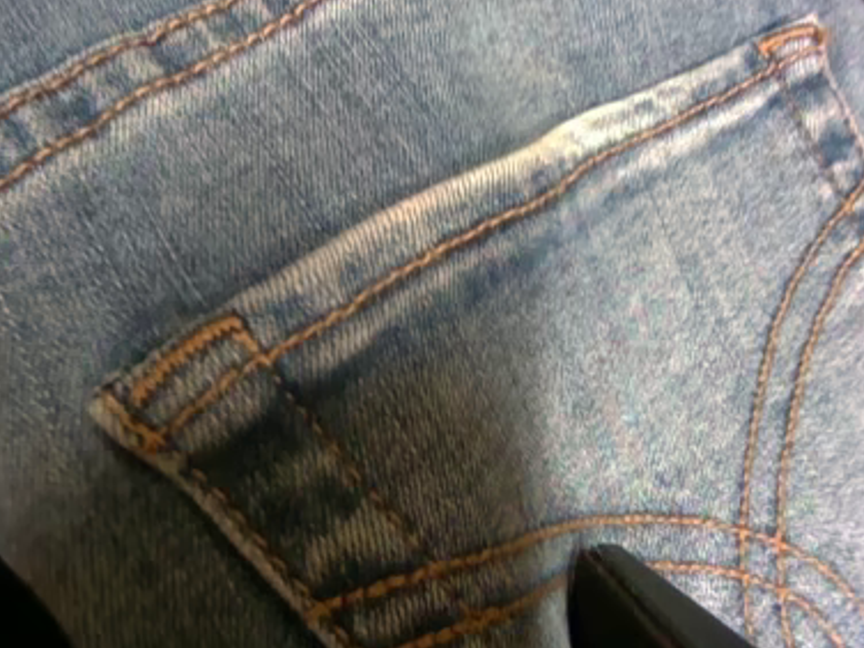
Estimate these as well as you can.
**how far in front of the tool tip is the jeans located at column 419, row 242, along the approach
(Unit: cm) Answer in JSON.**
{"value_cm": 2.4}

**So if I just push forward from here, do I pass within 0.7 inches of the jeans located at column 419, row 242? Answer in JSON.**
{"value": false}

